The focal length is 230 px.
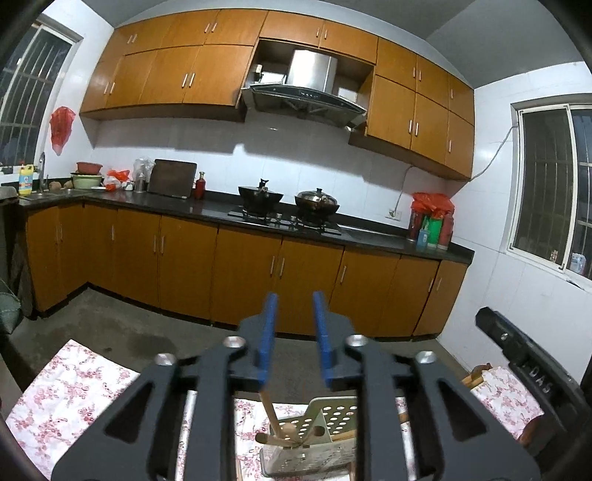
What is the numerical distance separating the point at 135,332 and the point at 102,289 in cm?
62.3

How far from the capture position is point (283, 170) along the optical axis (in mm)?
1783

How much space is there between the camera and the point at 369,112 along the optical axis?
139.0 centimetres

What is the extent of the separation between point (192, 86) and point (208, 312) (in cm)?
158.4

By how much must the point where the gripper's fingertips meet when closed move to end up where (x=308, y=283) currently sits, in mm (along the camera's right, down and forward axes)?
(83, 236, 1270)

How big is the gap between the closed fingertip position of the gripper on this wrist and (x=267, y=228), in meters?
1.18

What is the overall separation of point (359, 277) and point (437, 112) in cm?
150.9

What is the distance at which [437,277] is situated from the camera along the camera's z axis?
1.49 meters

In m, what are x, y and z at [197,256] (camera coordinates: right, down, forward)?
(-0.594, 0.101, 1.296)

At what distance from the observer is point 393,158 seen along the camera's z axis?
1844mm

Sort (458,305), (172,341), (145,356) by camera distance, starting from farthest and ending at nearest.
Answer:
1. (458,305)
2. (172,341)
3. (145,356)

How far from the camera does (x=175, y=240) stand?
125.9 cm

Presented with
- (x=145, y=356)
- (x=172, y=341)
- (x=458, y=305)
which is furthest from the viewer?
(x=458, y=305)

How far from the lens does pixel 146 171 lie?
1574mm

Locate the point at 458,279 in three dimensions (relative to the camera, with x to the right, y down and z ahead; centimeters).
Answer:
(135.9, 32.3, 152.5)

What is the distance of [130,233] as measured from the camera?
3.989 feet

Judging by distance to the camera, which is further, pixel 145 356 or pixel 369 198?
pixel 369 198

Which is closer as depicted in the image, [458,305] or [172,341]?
[172,341]

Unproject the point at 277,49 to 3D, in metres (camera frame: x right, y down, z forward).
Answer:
(-0.138, -1.492, 1.315)

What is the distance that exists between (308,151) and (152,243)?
4.462ft

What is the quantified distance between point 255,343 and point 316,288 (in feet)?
4.47

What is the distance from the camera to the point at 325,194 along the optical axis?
1.53 meters

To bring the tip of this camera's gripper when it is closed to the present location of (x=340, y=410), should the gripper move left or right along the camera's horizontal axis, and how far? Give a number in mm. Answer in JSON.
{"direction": "right", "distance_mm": 56}

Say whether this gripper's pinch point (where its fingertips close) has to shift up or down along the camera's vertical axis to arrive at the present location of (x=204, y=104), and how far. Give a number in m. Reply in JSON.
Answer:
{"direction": "up", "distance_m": 0.970}

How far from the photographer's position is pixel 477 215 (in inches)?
58.60

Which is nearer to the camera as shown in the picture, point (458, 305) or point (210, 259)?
point (210, 259)

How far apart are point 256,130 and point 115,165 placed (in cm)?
141.3
